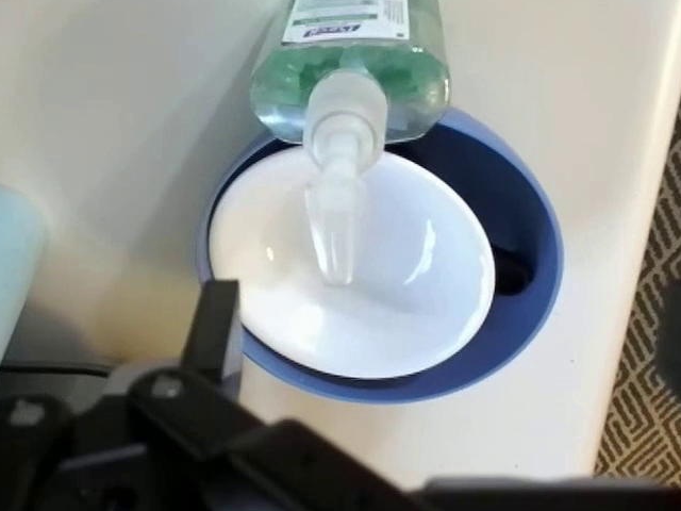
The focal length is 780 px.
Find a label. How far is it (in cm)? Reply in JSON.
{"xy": [349, 7], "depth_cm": 30.6}
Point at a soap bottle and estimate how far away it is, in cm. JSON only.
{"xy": [349, 93], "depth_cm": 25.6}
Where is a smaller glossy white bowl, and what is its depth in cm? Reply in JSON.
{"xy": [372, 330], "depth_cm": 39.9}
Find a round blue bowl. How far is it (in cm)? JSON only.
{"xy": [458, 151], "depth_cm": 33.0}
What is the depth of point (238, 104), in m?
0.397
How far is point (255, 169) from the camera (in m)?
0.349
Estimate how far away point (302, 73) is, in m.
0.280
